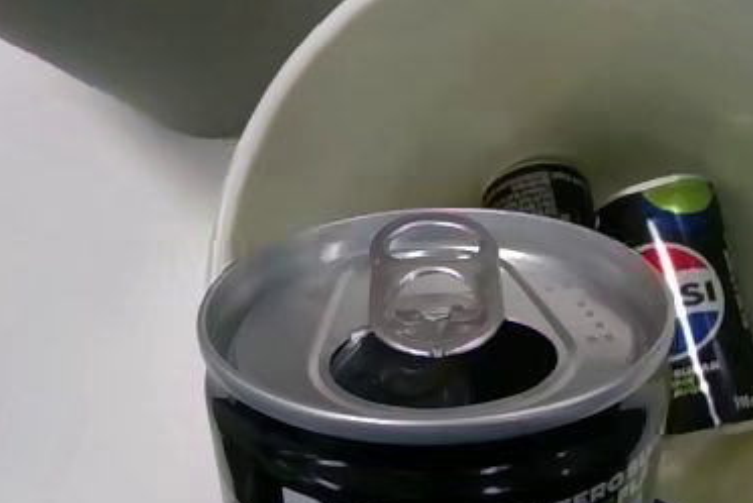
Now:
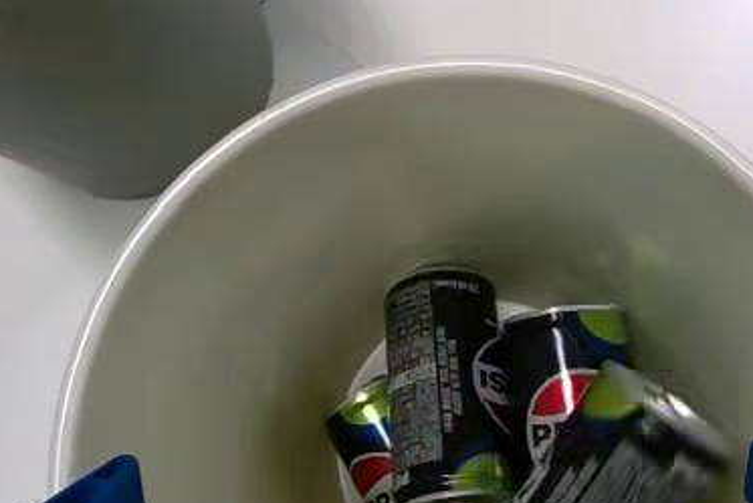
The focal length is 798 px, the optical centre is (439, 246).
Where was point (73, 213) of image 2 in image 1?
[170, 153]
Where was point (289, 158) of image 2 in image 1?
[398, 30]
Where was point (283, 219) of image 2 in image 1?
[390, 99]
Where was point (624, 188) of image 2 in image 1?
[720, 43]
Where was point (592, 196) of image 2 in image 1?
[686, 60]
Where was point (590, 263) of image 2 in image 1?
[682, 142]
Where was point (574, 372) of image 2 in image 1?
[672, 248]
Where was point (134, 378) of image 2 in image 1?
[267, 243]
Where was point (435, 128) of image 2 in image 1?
out of view
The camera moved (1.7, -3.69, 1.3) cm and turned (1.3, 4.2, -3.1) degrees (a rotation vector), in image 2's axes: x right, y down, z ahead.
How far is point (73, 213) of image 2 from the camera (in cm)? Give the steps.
In image 1: (170, 153)
Lens distortion: small
With the camera's turn undone = (170, 153) rotated by (-1.3, -4.2, 3.1) degrees = (109, 153)
Parallax in y = 153 - 213 = -60 px
Pixels from centre = 153 - 246 = -93 px
Depth = (focal length * move down - pixels from centre * move ahead) / parallax = (798 * (-3.69) - (-93) * 1.3) / (-60) = (-2944.62 - (-120.9)) / (-60) = -2823.72 / (-60) = 47.1 cm
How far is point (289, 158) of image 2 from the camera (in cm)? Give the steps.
In image 1: (398, 30)
Lens distortion: small
With the camera's turn undone = (398, 30) rotated by (-1.3, -4.2, 3.1) degrees = (351, 45)
Parallax in y = 45 - 158 = -113 px
Pixels from centre = 45 - 246 = -201 px
Depth = (focal length * move down - pixels from centre * move ahead) / parallax = (798 * (-3.69) - (-201) * 1.3) / (-113) = (-2944.62 - (-261.3)) / (-113) = -2683.32 / (-113) = 23.7 cm
